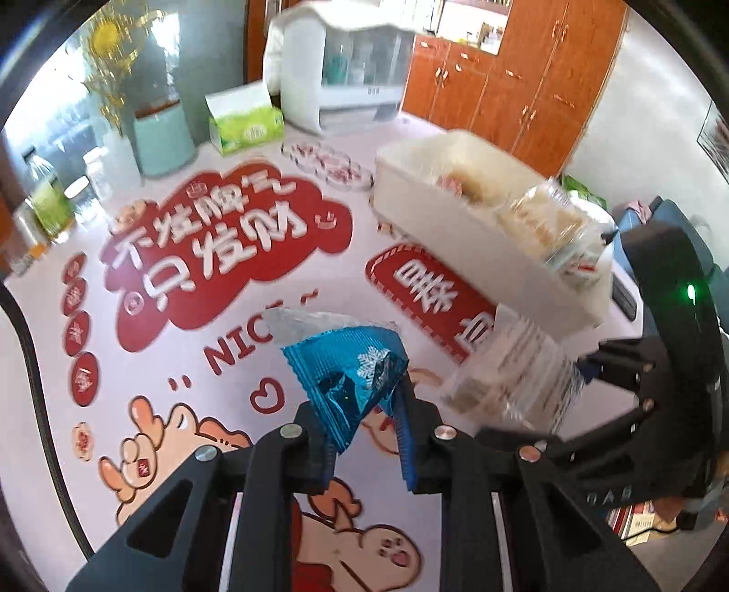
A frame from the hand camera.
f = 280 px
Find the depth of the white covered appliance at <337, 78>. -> It's 15.0 inches away.
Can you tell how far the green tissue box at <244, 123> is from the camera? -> Somewhere near 15.3 inches.
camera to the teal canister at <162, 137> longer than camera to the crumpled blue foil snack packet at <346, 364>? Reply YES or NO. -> YES
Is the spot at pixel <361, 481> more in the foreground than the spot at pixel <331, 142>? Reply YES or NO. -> YES
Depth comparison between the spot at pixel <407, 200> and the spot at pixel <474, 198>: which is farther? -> It would be the spot at pixel <474, 198>.
